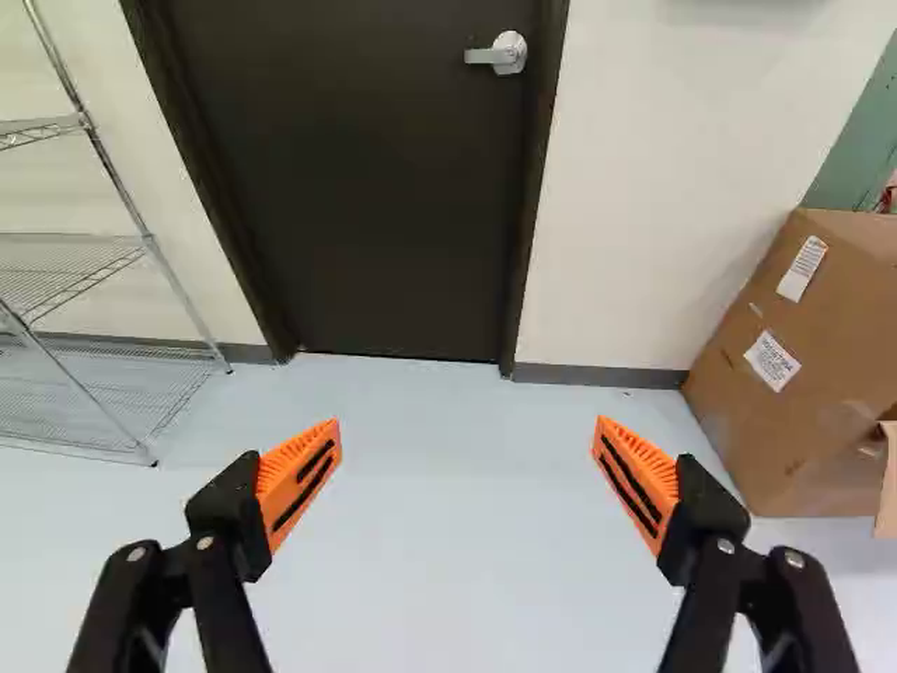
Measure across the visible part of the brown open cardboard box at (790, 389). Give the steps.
True size ~ 81.2 cm
Opposite edges: (790, 216), (790, 515)
Size in the image = 515 - 216 = 299 px
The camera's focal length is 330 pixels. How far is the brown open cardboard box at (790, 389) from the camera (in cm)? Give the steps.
Depth = focal length * true size / size in the image = 330 * 81.2 / 299 = 89.6 cm
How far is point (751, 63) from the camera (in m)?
0.69
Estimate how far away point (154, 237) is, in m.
1.10
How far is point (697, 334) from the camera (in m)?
1.15
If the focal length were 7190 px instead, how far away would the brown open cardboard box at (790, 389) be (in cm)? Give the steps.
Depth = focal length * true size / size in the image = 7190 * 81.2 / 299 = 1952.6 cm
